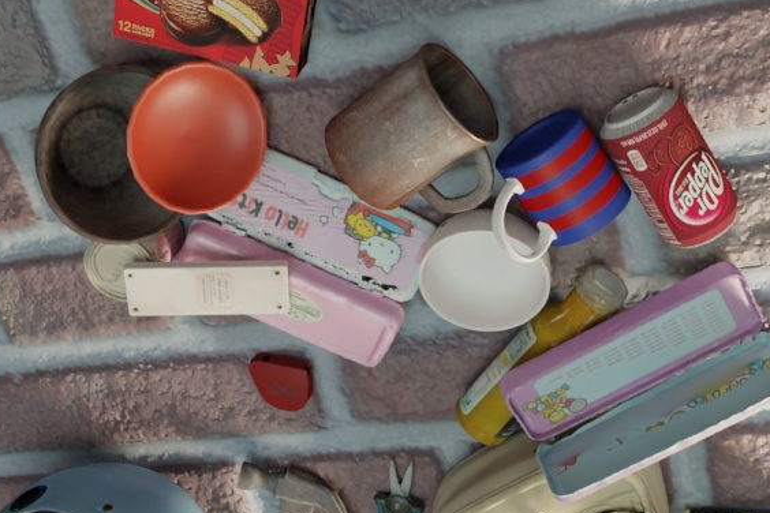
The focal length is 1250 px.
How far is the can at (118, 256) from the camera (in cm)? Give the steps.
Endpoints: (82, 265), (184, 237)
Physical size: about 9.1 cm
Apparent size = sqrt((184 - 82)^2 + (265 - 237)^2) = 106 px
Depth = focal length * physical size / apparent size = 1250 * 9.1 / 106 = 107.3 cm
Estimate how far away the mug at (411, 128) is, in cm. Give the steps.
Endpoints: (325, 128), (499, 128)
Physical size: about 13.3 cm
Apparent size = 499 - 325 = 174 px
Depth = focal length * physical size / apparent size = 1250 * 13.3 / 174 = 95.5 cm
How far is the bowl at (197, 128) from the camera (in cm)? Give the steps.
Endpoints: (197, 61), (197, 215)
Physical size: about 12.3 cm
Apparent size = 215 - 61 = 154 px
Depth = focal length * physical size / apparent size = 1250 * 12.3 / 154 = 99.8 cm
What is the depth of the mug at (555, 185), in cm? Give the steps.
Endpoints: (530, 125), (598, 232)
Physical size: about 9.6 cm
Apparent size = sqrt((598 - 530)^2 + (232 - 125)^2) = 127 px
Depth = focal length * physical size / apparent size = 1250 * 9.6 / 127 = 94.5 cm
